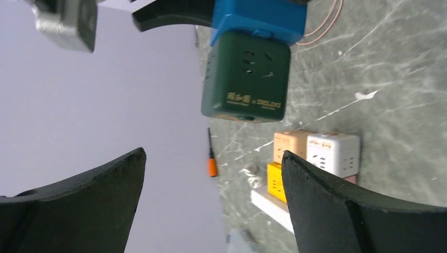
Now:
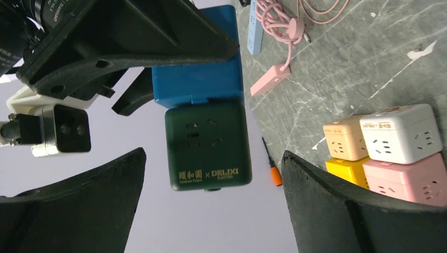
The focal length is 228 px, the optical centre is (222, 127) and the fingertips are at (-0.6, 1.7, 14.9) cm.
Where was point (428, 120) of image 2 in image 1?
[355, 149]
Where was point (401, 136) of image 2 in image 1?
[336, 157]
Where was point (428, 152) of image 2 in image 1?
[349, 173]
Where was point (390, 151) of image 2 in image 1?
[324, 166]
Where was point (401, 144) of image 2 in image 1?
[334, 162]
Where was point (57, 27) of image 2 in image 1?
out of view
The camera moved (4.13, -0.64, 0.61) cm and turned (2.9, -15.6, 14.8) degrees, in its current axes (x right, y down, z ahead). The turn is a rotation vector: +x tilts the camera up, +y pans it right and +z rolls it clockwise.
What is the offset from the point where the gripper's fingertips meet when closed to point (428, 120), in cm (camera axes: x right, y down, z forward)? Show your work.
In image 1: (355, 149)
Lens distortion: small
Corrected for the turn = (355, 149) rotated by (-2.9, 15.6, -14.8) degrees = (460, 115)
Parallax in x = 460 - 428 = 32 px
Pixels from centre = 460 - 222 = 238 px
Depth = (focal length · move right - pixels from centre · move ahead) / parallax = (228 · 4.13 - 238 · 0.61) / 32 = (941.64 - 145.18) / 32 = 796.46 / 32 = 24.9 cm
Right of the camera ≈ 22.7 cm
Down from the camera ≈ -0.8 cm
From the fingertips = (right, down, depth) - fingertips = (22.7, -0.8, 24.9) - (-0.6, 1.7, 14.9) = (23.3, -2.5, 10.0) cm
Is that point where the fingertips would close? no
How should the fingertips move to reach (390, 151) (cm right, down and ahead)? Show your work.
In image 1: (324, 166)
Lens distortion: small
Corrected for the turn = (324, 166) rotated by (-2.9, 15.6, -14.8) degrees = (422, 145)
Parallax in x = 422 - 390 = 32 px
Pixels from centre = 422 - 222 = 200 px
Depth = (focal length · move right - pixels from centre · move ahead) / parallax = (228 · 4.13 - 200 · 0.61) / 32 = (941.64 - 122) / 32 = 819.64 / 32 = 25.6 cm
Right of the camera ≈ 19.1 cm
Down from the camera ≈ 2.6 cm
From the fingertips = (right, down, depth) - fingertips = (19.1, 2.6, 25.6) - (-0.6, 1.7, 14.9) = (19.7, 0.9, 10.7) cm
Is that point where the fingertips would close? no
